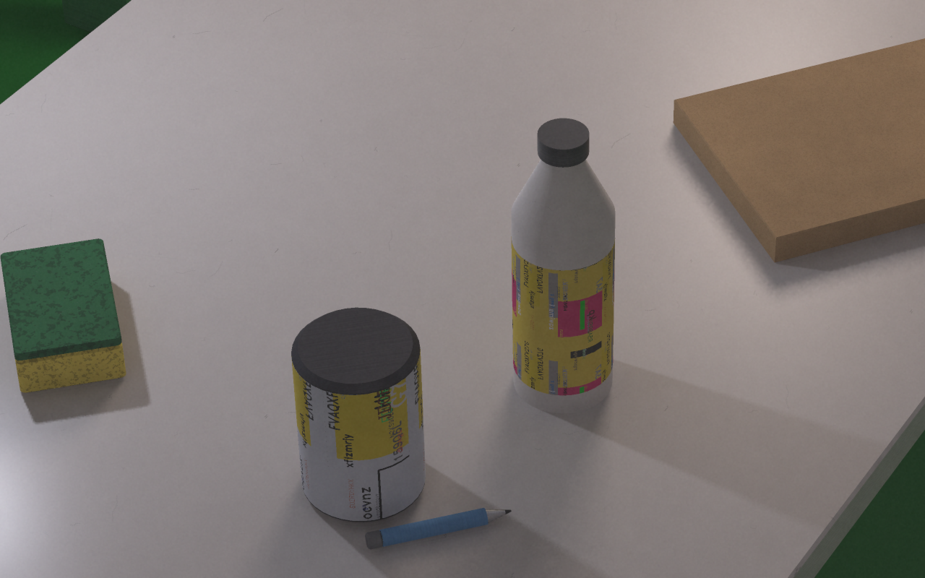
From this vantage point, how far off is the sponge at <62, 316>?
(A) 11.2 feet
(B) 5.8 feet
B

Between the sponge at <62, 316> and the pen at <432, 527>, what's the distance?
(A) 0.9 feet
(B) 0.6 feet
A

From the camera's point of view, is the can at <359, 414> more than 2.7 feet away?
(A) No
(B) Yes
B

